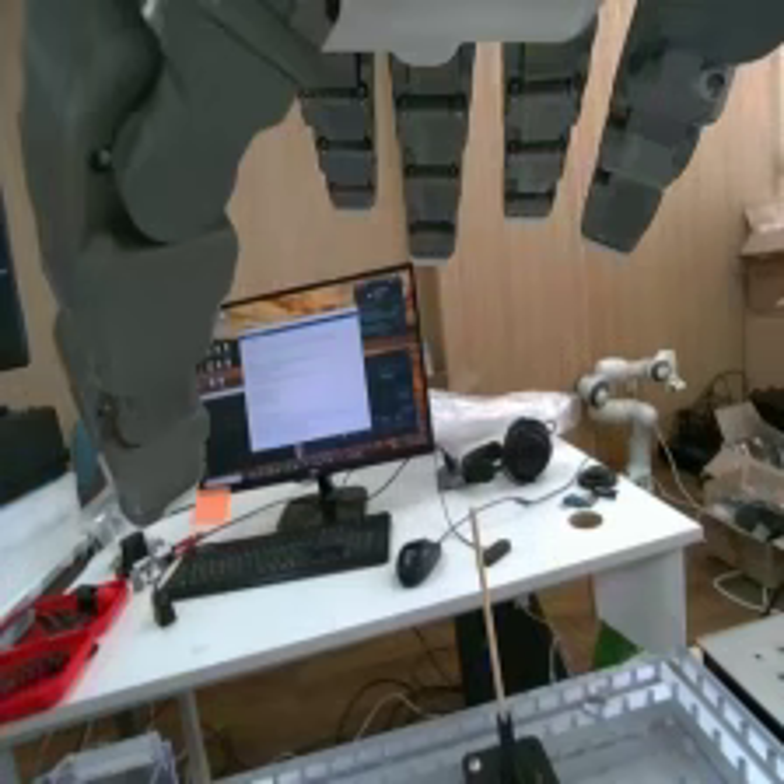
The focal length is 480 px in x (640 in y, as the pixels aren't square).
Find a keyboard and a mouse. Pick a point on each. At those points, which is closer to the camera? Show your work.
Keyboard: at (285, 558), depth ≈ 90.9 cm
Mouse: at (418, 558), depth ≈ 79.2 cm
Compare the depths: 79.2 < 90.9
Closer: mouse
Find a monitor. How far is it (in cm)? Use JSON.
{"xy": [320, 383], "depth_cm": 105.4}
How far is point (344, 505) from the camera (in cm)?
106.4
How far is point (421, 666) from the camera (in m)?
1.739
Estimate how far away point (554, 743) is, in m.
0.405
